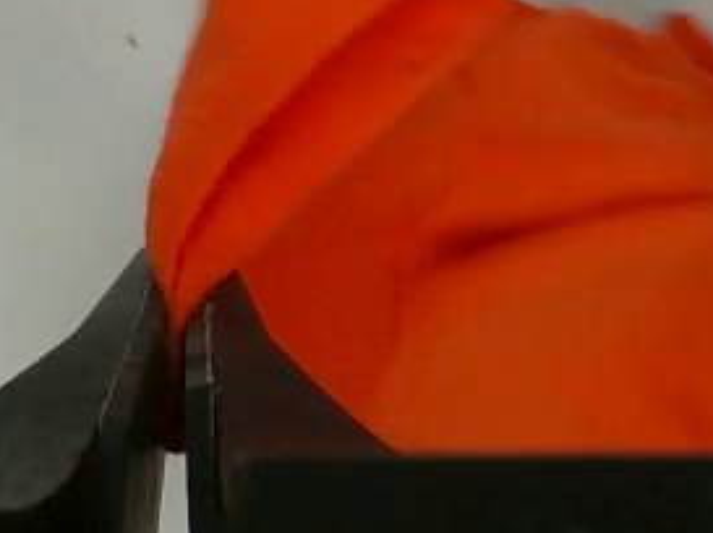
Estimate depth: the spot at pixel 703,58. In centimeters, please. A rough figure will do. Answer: 46
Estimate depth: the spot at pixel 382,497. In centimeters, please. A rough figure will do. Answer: 3
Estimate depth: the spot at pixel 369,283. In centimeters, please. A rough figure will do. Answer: 46
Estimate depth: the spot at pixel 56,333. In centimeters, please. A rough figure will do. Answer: 52
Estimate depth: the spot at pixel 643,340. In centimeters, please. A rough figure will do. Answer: 44
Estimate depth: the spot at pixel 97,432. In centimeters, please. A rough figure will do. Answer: 8
